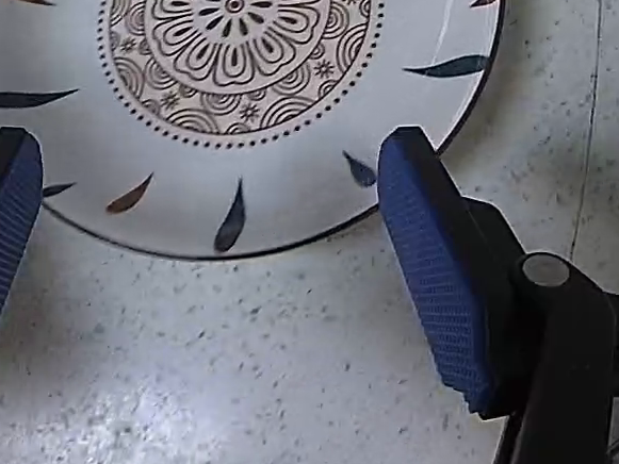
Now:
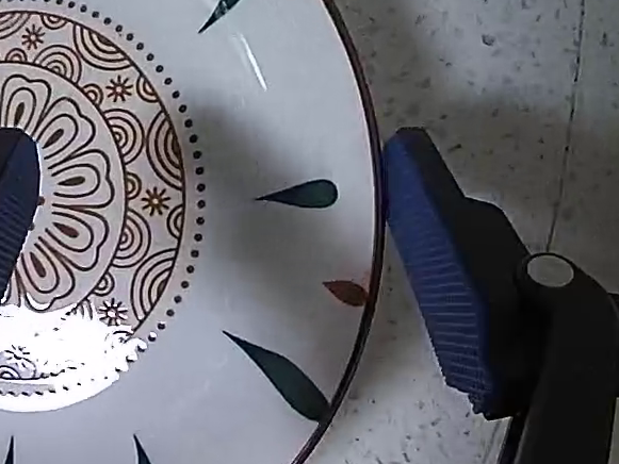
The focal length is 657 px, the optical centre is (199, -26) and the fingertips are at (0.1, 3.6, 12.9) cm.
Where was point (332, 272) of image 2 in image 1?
out of view
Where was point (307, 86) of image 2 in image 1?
out of view
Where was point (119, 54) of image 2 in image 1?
out of view
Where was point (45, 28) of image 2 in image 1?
out of view
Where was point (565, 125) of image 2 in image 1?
out of view
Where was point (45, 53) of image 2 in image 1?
out of view
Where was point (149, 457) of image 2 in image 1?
[356, 158]
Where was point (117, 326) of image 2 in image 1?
[328, 77]
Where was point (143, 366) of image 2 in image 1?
[346, 102]
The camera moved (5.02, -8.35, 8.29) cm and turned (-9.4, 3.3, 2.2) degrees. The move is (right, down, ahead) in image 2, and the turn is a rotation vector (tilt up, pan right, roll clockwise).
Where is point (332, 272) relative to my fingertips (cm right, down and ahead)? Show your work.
In image 1: out of view, so can't triangulate
Estimated depth ≈ 11.4 cm
Right of the camera ≈ 2.5 cm
Down from the camera ≈ 5.7 cm
From the fingertips = (right, down, depth) − fingertips = (2.5, 5.7, 11.4) − (0.1, 3.6, 12.9) = (2.4, 2.1, -1.5) cm
Between the fingers? maybe
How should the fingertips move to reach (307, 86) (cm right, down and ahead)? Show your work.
In image 1: out of view, so can't triangulate
Estimated depth ≈ 12.9 cm
Right of the camera = (x − centre x) × depth / focal length = (307 − 199) × 12.9 / 657 = 2.1 cm
Down from the camera = (y − centre y) × depth / focal length = (86 − (-26)) × 12.9 / 657 = 2.2 cm
From the fingertips = (right, down, depth) − fingertips = (2.1, 2.2, 12.9) − (0.1, 3.6, 12.9) = (2.0, -1.4, 0.0) cm
Between the fingers? maybe
